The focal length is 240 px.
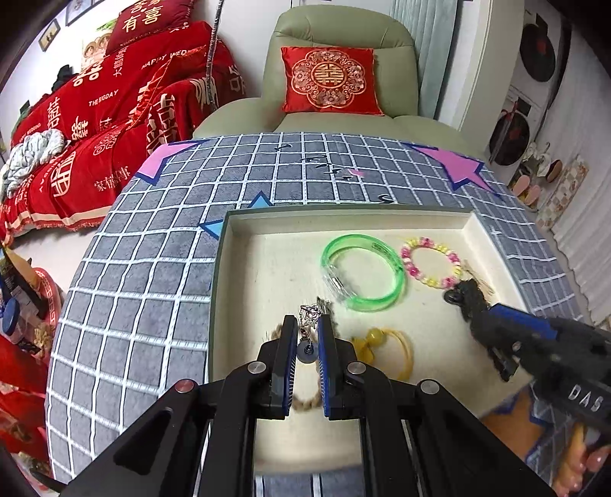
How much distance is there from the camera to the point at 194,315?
0.597 ft

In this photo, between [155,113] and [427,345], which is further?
[155,113]

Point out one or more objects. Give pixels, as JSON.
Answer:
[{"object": "small silver charm", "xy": [307, 329]}]

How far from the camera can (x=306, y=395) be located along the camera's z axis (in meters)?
0.147

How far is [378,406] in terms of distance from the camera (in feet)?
0.197

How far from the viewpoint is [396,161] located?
362mm

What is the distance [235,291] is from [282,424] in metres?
0.113

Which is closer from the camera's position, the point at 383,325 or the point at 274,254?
the point at 383,325

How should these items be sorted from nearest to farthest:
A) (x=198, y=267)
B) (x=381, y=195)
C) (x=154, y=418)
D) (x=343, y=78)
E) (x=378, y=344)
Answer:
(x=154, y=418) → (x=378, y=344) → (x=198, y=267) → (x=381, y=195) → (x=343, y=78)

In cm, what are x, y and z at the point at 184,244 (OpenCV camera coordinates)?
(-13.3, -1.9, 22.8)

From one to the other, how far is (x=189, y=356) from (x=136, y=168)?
0.963m

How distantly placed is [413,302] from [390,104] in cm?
107.0

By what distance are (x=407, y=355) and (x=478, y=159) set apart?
1.804 feet

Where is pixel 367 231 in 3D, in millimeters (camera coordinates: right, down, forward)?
(63, -32, 246)

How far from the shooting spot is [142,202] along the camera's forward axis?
0.883 feet

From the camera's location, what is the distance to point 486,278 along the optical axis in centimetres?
22.0

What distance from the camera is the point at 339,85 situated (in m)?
0.754

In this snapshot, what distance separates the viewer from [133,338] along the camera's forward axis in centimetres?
16.0
